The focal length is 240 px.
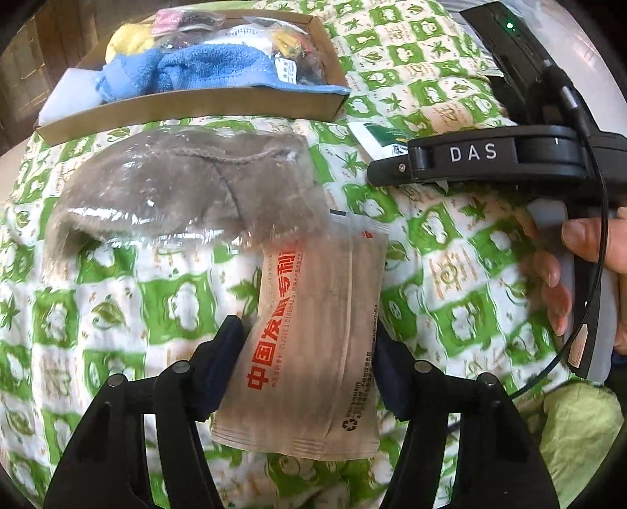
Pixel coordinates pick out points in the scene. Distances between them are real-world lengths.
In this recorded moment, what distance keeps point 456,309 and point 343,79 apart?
20.0 cm

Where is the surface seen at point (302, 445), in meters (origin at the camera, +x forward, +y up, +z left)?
(0.079, -0.077, 0.000)

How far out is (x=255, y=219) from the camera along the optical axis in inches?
4.75

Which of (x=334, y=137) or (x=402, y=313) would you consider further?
(x=334, y=137)

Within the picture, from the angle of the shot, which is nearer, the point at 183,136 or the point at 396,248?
the point at 183,136

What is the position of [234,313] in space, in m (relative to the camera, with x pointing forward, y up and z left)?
(0.120, -0.028, 0.035)

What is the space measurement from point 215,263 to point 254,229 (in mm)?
30

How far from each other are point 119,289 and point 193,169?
80 mm

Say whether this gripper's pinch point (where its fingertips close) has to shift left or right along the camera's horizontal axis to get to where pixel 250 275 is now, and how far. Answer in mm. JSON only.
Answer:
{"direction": "left", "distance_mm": 28}

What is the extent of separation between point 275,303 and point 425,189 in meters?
0.154

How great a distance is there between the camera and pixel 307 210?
13.1 centimetres

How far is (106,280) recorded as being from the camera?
106 mm

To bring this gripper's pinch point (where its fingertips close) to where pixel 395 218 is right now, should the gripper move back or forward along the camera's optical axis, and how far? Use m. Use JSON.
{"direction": "forward", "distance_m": 0.035}

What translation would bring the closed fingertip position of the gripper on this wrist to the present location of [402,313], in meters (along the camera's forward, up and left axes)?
(0.011, 0.000, -0.063)

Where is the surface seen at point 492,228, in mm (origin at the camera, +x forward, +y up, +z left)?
(139, 23, -140)

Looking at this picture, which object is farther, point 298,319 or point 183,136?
point 183,136

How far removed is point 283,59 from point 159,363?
0.732ft

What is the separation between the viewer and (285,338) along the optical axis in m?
0.099

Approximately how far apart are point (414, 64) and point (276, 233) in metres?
0.271

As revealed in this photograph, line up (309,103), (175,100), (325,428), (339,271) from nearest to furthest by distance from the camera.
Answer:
1. (325,428)
2. (339,271)
3. (175,100)
4. (309,103)

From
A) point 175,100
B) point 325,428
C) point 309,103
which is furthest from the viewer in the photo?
point 309,103

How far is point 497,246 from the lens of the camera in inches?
5.14

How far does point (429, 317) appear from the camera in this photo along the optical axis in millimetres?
143

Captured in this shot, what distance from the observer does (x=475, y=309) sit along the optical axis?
128 mm

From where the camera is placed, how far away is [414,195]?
17.6cm

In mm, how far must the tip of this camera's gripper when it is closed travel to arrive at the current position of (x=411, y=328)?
70

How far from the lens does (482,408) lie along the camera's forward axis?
0.168 feet
